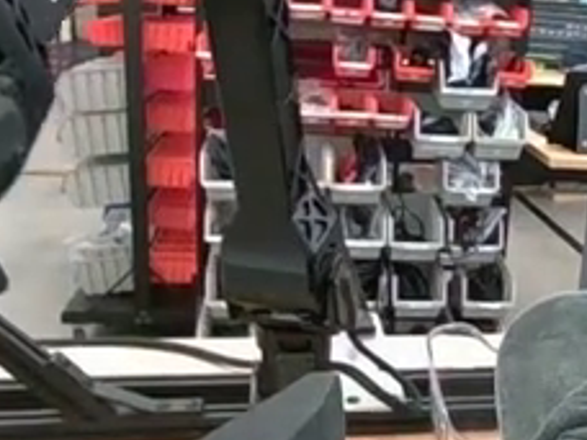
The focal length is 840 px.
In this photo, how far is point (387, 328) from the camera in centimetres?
228.3

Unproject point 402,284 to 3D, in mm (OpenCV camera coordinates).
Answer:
(310, 180, 2294)

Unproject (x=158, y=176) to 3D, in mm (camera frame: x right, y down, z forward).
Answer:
(-383, -127, 2595)

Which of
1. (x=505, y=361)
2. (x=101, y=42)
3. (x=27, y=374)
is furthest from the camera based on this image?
(x=101, y=42)

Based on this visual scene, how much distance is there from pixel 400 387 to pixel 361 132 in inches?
62.83

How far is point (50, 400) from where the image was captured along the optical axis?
1.998 feet

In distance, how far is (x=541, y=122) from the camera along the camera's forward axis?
2387 millimetres

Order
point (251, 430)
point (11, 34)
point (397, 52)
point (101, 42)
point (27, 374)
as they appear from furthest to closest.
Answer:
1. point (101, 42)
2. point (397, 52)
3. point (27, 374)
4. point (11, 34)
5. point (251, 430)

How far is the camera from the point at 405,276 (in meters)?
2.289

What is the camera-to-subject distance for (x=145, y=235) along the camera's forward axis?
2.619 m

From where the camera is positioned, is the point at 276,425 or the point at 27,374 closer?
the point at 276,425

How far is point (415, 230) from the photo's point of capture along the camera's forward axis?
2265 mm

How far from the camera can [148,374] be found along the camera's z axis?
0.692 metres

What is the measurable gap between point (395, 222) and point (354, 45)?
481 mm

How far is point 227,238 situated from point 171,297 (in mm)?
2128

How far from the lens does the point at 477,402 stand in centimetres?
63.5

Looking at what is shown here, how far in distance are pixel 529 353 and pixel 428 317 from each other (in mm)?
1813

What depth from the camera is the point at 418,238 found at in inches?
89.05

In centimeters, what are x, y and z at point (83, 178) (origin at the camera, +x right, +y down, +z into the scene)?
(-64.6, -12.7, 282.3)

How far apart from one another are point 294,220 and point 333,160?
1662 millimetres

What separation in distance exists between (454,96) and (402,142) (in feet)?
0.645

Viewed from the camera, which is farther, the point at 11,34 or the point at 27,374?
the point at 27,374

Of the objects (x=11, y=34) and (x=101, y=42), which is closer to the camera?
(x=11, y=34)
